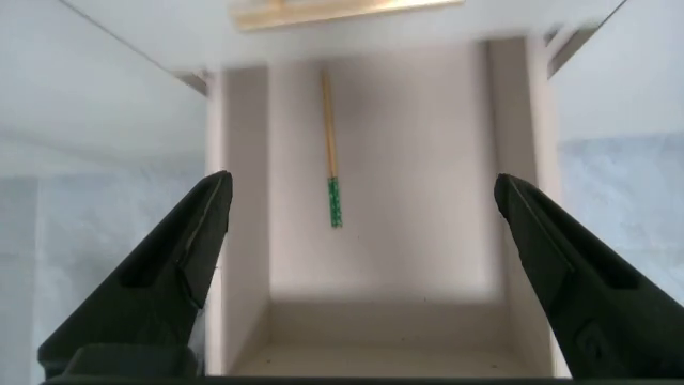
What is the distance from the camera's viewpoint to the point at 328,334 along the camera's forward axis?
47.5 cm

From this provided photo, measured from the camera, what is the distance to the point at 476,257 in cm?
46.2

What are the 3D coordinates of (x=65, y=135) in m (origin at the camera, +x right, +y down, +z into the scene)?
(-0.387, -0.081, 0.488)

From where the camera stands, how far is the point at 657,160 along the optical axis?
0.732m

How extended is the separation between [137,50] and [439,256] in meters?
0.405

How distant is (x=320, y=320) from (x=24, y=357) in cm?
102.4

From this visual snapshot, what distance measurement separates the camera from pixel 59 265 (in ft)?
3.295

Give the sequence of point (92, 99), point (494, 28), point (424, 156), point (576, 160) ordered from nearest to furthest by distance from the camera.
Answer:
point (494, 28) → point (92, 99) → point (424, 156) → point (576, 160)

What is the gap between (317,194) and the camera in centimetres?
51.4

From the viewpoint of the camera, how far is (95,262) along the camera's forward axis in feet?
3.240

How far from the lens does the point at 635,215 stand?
2.412 ft

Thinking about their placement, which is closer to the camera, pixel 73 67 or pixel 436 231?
pixel 73 67

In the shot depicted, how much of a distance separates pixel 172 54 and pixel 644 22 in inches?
14.33

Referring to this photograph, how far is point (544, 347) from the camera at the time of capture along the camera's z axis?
0.337m

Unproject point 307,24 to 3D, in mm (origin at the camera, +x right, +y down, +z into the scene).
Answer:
(-23, -118, 243)

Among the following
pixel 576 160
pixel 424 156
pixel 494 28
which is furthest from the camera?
pixel 576 160

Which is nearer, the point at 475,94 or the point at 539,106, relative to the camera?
the point at 539,106

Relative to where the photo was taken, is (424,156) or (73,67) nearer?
(73,67)

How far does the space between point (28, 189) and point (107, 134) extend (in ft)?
2.406

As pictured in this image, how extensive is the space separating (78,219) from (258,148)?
2.828 ft

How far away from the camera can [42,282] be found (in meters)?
1.002

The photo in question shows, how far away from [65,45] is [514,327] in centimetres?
52.0

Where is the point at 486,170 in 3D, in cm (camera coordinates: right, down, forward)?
(19.7, -3.0, 47.2)
